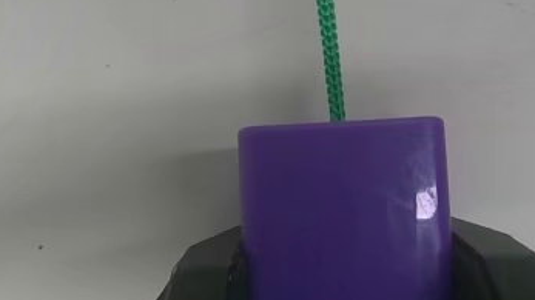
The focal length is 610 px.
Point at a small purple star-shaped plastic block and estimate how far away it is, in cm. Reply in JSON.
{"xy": [344, 199], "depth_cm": 8.4}
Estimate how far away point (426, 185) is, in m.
0.083
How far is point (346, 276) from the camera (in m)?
0.082
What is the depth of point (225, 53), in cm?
10.7
